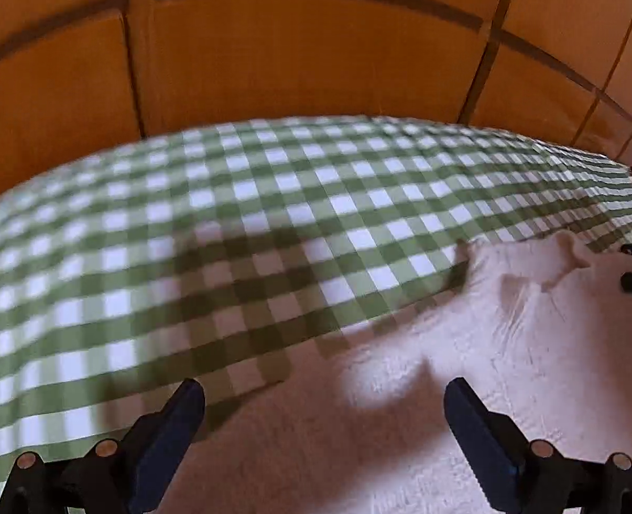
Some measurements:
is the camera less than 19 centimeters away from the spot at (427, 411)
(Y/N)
Y

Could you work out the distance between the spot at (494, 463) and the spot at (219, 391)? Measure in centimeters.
11.0 centimeters

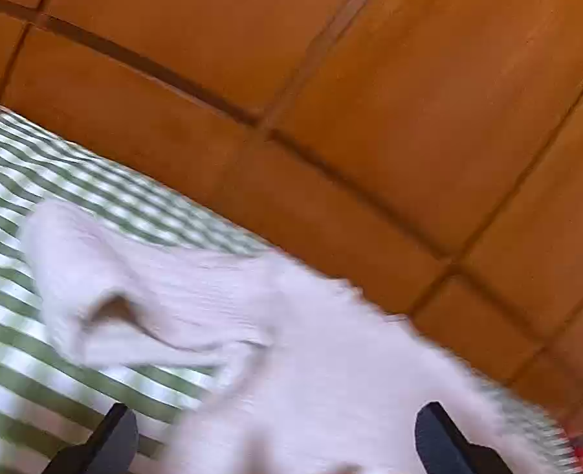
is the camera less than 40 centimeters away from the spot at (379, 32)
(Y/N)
N

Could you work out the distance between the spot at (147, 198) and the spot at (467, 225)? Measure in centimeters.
50.6 centimeters

